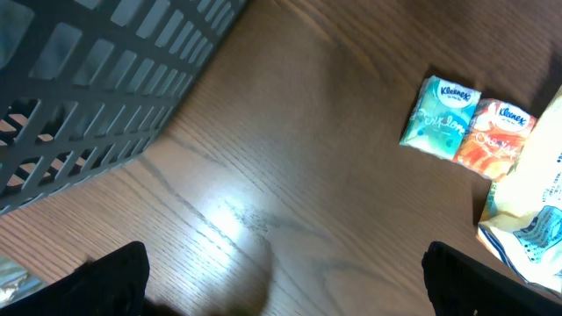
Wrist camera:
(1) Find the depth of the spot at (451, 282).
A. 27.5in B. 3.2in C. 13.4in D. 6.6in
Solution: B
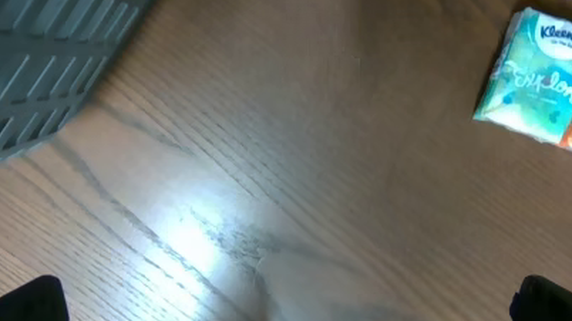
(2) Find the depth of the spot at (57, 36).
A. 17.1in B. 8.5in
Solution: B
